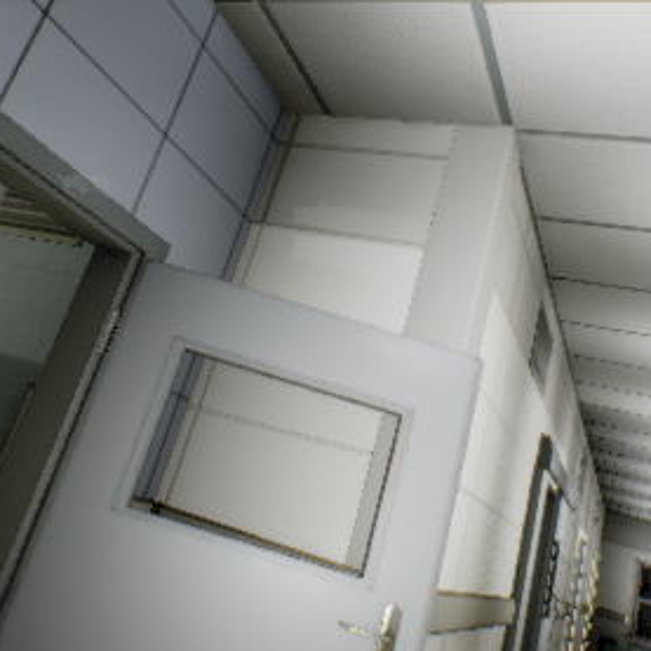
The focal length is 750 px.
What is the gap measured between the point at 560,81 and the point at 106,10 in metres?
1.93

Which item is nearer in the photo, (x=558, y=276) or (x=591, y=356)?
(x=558, y=276)

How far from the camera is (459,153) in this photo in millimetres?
3709

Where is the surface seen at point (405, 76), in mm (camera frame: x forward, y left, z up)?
(3469, -385, 1210)

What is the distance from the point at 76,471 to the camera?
2.95 metres

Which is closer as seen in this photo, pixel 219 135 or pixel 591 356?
pixel 219 135

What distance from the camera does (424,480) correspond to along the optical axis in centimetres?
304

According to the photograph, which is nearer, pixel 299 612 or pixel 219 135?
pixel 299 612

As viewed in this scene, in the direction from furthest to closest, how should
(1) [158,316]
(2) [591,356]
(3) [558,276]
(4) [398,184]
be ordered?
1. (2) [591,356]
2. (3) [558,276]
3. (4) [398,184]
4. (1) [158,316]

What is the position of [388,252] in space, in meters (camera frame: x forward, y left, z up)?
(3.70, -0.31, 0.38)

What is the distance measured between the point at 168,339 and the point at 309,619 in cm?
116

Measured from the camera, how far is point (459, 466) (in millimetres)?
3123

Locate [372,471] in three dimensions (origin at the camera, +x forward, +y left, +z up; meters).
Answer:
(3.39, -0.20, -0.60)

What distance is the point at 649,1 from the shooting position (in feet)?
8.40

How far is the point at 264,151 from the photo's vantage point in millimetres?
3999

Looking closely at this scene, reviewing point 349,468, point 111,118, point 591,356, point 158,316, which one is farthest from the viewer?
point 591,356

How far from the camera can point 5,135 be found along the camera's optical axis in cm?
244

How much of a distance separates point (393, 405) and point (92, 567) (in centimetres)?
125

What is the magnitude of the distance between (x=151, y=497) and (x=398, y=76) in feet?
7.56

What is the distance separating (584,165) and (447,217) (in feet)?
2.71

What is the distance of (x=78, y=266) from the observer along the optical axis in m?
4.30

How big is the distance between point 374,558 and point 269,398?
100cm

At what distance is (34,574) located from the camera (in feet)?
9.43
